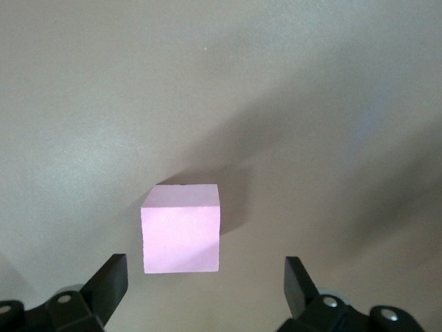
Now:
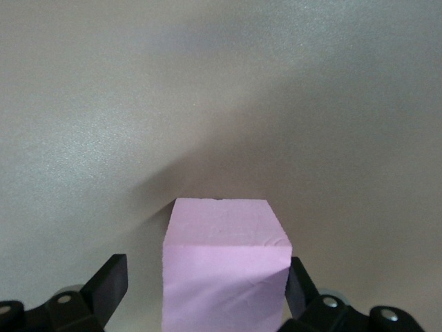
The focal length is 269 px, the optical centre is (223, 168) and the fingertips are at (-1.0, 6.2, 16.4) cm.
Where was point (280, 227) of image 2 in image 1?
[218, 197]
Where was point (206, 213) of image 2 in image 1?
[172, 192]
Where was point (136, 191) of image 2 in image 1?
[127, 182]
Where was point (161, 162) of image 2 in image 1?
[143, 161]
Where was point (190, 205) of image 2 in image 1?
[163, 188]
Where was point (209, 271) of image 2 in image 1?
[170, 223]
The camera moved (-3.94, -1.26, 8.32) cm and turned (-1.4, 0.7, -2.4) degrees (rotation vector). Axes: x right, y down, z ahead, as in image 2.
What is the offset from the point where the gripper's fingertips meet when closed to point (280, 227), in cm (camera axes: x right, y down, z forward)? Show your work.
Same point in image 1: (218, 197)
Lens distortion: small
Corrected for the turn = (218, 197) rotated by (1.4, -0.7, 2.4) degrees = (214, 190)
Shift in x = 214 − 280 = -66 px
Pixels from centre = 214 − 223 = -9 px
Depth = (focal length × move right − pixels from centre × move ahead) ÷ shift = (269 × (-3.94) − (-9) × 8.32) ÷ (-66) = (-1059.86 − (-74.88)) ÷ (-66) = -984.98 ÷ (-66) = 14.9 cm
Right of the camera = (x − centre x) × depth ÷ focal length = (280 − 223) × 14.9 ÷ 269 = 3.2 cm
Down from the camera = (y − centre y) × depth ÷ focal length = (227 − 168) × 14.9 ÷ 269 = 3.3 cm
From the fingertips = (right, down, depth) − fingertips = (3.2, 3.3, 14.9) − (-1.0, 6.2, 16.4) = (4.2, -2.9, -1.5) cm
Would the fingertips close on that exact spot? no
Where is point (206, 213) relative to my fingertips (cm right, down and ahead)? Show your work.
Same point in image 1: (172, 192)
Lens distortion: small
Corrected for the turn = (172, 192) rotated by (1.4, -0.7, 2.4) degrees = (168, 183)
Shift in x = 168 − 206 = -38 px
Pixels from centre = 168 − 223 = -55 px
Depth = (focal length × move right − pixels from centre × move ahead) ÷ shift = (269 × (-3.94) − (-55) × 8.32) ÷ (-38) = (-1059.86 − (-457.6)) ÷ (-38) = -602.26 ÷ (-38) = 15.8 cm
Right of the camera = (x − centre x) × depth ÷ focal length = (206 − 223) × 15.8 ÷ 269 = -1.0 cm
Down from the camera = (y − centre y) × depth ÷ focal length = (213 − 168) × 15.8 ÷ 269 = 2.6 cm
From the fingertips = (right, down, depth) − fingertips = (-1.0, 2.6, 15.8) − (-1.0, 6.2, 16.4) = (0.0, -3.6, -0.6) cm
Would the fingertips close on that exact spot? no
